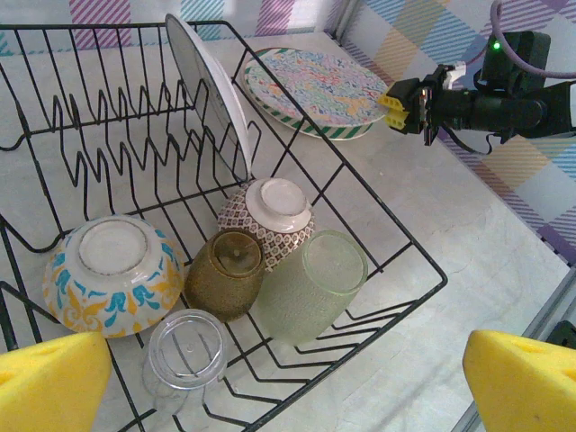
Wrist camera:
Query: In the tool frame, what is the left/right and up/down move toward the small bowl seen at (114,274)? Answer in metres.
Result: It's 0.135 metres left and 0.093 metres down.
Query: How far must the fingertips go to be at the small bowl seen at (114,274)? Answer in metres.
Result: 0.233 metres in a straight line.
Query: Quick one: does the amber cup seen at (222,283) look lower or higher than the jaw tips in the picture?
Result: In the picture, the amber cup seen at (222,283) appears higher than the jaw tips.
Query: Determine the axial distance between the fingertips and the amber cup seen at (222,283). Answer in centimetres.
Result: Close to 17.1 centimetres.
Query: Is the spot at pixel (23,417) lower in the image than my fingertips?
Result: Yes.
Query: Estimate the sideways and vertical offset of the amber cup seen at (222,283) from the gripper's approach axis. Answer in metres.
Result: Move 0.050 metres left and 0.106 metres down.
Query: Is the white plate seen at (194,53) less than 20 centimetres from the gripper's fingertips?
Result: no
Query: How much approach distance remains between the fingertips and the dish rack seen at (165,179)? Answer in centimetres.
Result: 35.3 centimetres more.
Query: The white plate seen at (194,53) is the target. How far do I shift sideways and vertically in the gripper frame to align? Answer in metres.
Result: It's 0.087 metres left and 0.065 metres up.
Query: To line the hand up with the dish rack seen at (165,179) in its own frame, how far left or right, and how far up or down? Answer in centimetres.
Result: You'd move 14.8 centimetres left and 8.0 centimetres down.
